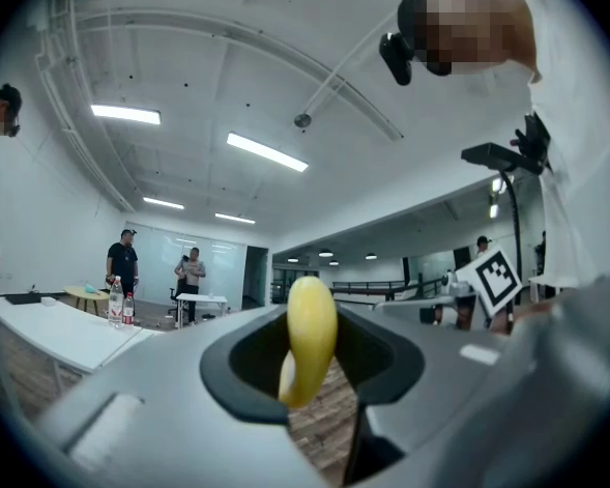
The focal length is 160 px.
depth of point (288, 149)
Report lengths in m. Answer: About 2.77m
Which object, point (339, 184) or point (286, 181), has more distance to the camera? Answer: Point (286, 181)
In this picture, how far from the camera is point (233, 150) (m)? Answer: About 2.76m
